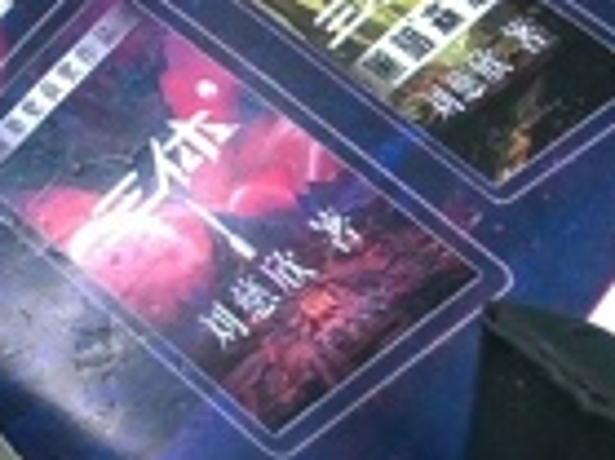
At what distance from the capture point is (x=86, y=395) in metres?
0.10

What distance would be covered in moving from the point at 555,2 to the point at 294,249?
0.06m

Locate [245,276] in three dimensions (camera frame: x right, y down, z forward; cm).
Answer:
(-0.8, 0.6, 11.5)

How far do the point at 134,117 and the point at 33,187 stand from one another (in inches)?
0.69

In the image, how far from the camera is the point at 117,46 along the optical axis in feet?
0.42

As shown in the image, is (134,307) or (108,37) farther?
(108,37)

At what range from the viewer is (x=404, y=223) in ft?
0.41

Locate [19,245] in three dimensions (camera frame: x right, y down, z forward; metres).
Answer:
(-0.033, 0.002, 0.108)

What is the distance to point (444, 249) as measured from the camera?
0.413 feet

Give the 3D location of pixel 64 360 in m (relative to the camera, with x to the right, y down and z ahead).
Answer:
(-0.027, 0.014, 0.102)

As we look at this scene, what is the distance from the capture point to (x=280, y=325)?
113 mm

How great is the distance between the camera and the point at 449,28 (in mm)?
148

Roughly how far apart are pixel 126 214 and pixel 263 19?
3.9cm

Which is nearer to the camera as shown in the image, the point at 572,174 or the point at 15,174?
the point at 15,174

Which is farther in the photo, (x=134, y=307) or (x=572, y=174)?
(x=572, y=174)

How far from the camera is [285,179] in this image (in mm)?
125

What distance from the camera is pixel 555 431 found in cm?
8.4

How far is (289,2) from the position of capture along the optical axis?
0.14m

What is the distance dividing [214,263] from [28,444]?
0.03 meters

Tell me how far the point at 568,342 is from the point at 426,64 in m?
0.06

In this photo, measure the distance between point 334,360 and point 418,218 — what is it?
2.4 cm
